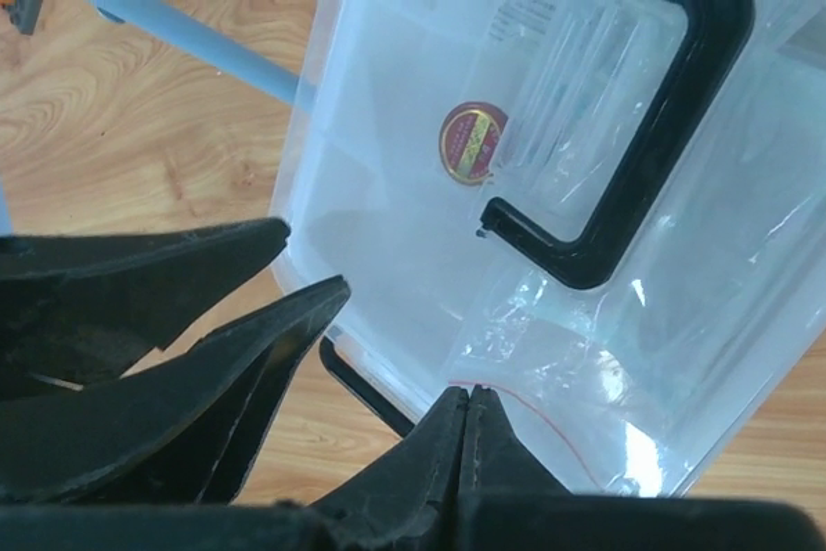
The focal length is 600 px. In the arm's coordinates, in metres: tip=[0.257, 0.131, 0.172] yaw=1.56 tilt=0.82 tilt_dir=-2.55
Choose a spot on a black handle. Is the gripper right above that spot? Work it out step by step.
Black handle: pixel (580, 262)
Spot straight below the gripper: (545, 356)
Error right in the image ≈ 0.020 m
Error up in the image ≈ 0.033 m
Image right, in the arm's axes = (cos(yaw), sin(yaw)) = (cos(1.56), sin(1.56)) = (0.011, 1.000)
Image up, in the arm's axes = (-sin(yaw), cos(yaw)) = (-1.000, 0.011)
Move = error right × image right + error up × image up = 0.020 × (0.011, 1.000) + 0.033 × (-1.000, 0.011) = (-0.033, 0.020) m
Target = tip + move = (0.257, 0.131) + (-0.033, 0.020) = (0.224, 0.151) m
Distance to move = √((-0.033)² + 0.020²) = 0.039 m
Lined up (within 0.02 m)? 0.039 ≥ 0.02, so no
